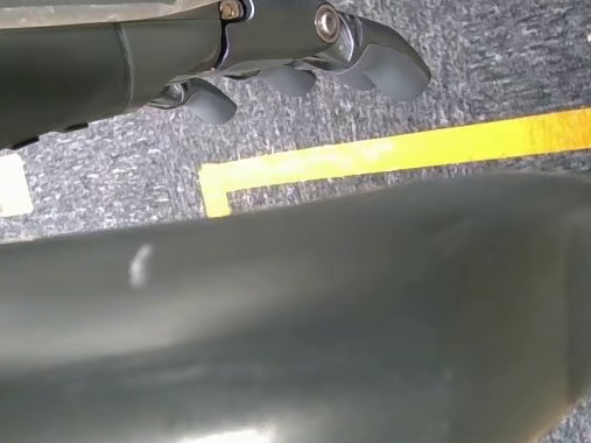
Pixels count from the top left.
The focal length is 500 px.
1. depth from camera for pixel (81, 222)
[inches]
39.3in
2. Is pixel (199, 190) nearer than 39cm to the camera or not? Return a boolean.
false
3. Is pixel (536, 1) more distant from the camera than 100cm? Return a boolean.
false
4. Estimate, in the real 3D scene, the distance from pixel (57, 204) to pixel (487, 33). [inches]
33.5in
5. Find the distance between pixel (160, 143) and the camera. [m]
0.873m
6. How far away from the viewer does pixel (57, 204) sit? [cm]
101.5cm
